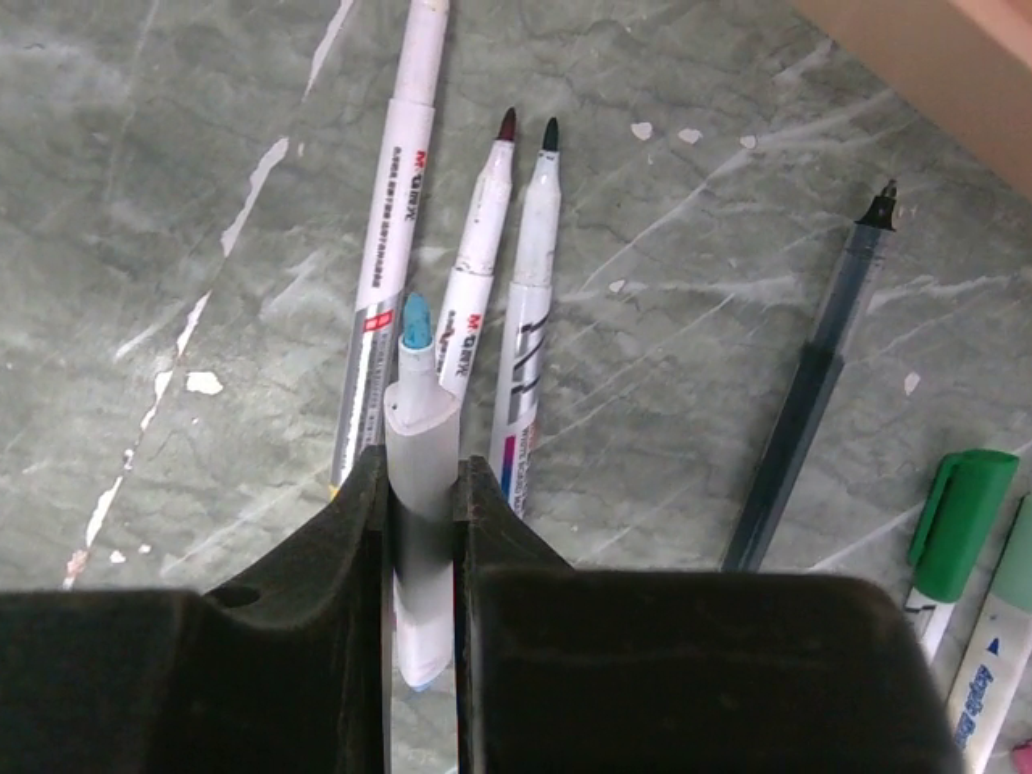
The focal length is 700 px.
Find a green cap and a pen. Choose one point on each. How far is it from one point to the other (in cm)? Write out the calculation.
Green cap: pixel (974, 474), depth ~ 17.2 cm
Pen: pixel (860, 258), depth ~ 15.8 cm
Difference across the image ~ 6.3 cm
Depth difference = 17.2 - 15.8 = 1.4 cm
Total distance = sqrt(difference across the image**2 + depth difference**2) = sqrt(6.3**2 + 1.4**2) = 6.5 cm
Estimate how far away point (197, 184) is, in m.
0.161
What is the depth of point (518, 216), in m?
0.162
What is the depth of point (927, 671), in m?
0.032
